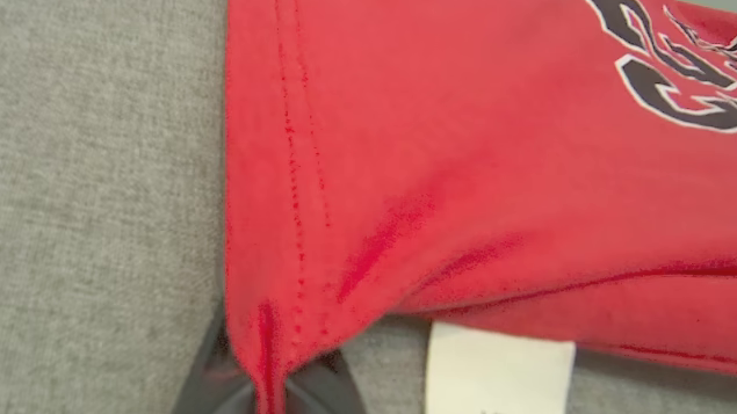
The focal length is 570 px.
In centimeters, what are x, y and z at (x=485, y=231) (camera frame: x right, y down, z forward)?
(2.3, 0.5, 11.9)

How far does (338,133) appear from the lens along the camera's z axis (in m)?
0.13

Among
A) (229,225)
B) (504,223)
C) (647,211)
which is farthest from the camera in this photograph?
(647,211)

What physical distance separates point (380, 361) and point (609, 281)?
5.4 centimetres

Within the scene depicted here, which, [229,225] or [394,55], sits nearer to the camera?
[229,225]

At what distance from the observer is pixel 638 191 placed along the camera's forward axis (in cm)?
14.9

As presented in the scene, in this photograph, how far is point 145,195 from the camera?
0.10m

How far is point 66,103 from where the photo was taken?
109mm

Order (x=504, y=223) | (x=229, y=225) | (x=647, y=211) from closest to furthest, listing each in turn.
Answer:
(x=229, y=225) < (x=504, y=223) < (x=647, y=211)

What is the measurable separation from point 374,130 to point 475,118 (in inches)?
1.18

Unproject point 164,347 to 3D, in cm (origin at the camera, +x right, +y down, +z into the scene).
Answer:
(-3.2, 2.2, 8.5)

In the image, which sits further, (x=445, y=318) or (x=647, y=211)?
(x=647, y=211)

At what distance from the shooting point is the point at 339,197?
11.2cm

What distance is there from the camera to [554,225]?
128 millimetres

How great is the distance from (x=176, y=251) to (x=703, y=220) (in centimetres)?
12.0

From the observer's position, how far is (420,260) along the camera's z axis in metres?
0.11

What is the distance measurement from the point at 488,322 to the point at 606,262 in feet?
0.10

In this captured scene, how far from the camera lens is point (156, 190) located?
0.10 m

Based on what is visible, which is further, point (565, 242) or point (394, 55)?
point (394, 55)

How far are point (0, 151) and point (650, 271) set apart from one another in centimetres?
13.4

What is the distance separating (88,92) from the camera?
0.11 metres

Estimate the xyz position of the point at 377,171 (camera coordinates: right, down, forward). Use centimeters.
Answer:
(0.2, -0.8, 12.2)

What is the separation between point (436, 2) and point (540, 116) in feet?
0.17
